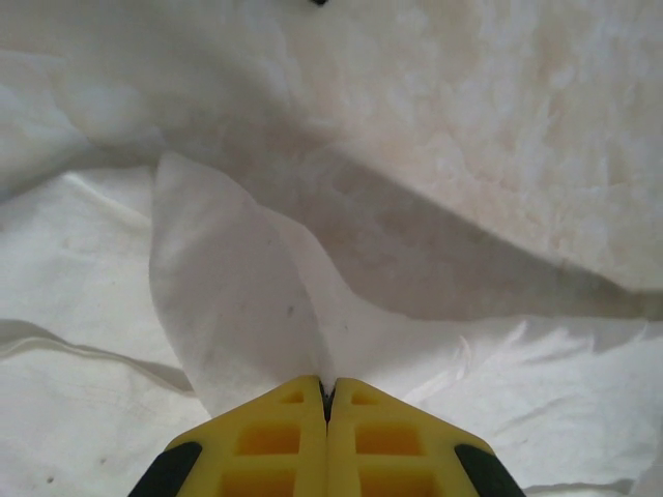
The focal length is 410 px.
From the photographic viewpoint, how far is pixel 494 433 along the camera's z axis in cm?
32.5

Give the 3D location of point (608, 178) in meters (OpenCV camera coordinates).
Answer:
(0.235, -0.061, 0.333)

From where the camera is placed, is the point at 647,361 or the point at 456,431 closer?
the point at 456,431

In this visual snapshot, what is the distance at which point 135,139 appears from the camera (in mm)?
185

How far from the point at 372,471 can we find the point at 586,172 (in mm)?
343

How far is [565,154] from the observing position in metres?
0.306

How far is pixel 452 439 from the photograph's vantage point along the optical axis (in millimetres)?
66

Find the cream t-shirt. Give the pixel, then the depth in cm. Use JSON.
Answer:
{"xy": [228, 300], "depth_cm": 15.3}

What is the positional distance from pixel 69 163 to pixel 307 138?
4.45 inches

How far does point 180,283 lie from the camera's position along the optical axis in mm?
158

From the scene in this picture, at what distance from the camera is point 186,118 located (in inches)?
7.60

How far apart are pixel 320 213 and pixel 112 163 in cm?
10.7

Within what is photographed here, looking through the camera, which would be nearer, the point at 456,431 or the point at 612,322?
the point at 456,431

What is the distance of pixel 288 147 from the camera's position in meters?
0.216

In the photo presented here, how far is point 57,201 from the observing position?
0.168 m

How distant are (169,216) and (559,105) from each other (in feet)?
0.931

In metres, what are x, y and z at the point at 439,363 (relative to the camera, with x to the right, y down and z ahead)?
(0.077, 0.075, 0.273)

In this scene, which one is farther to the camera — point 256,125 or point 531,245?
point 531,245
